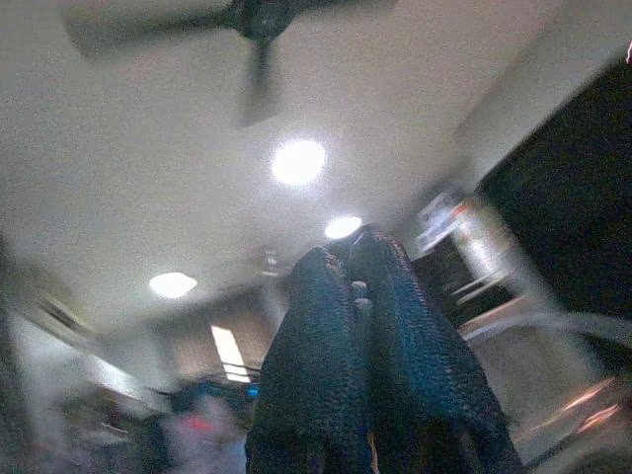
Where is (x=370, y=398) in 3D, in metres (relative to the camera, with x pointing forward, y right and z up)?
(0.066, 0.008, -0.027)

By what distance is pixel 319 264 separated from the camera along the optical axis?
3.23 inches

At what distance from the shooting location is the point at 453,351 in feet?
0.202

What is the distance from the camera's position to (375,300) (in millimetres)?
74

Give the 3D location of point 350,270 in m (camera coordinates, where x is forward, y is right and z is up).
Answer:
(0.091, 0.007, -0.007)

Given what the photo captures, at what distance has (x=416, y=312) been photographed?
6.7cm

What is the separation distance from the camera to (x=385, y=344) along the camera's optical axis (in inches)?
2.62

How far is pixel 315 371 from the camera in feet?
0.202

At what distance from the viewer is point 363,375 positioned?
6.3 cm

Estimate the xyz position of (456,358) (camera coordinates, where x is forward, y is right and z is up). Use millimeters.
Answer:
(61, 21, -18)

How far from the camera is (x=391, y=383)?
2.46 inches

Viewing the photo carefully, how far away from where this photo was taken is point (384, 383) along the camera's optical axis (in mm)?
64
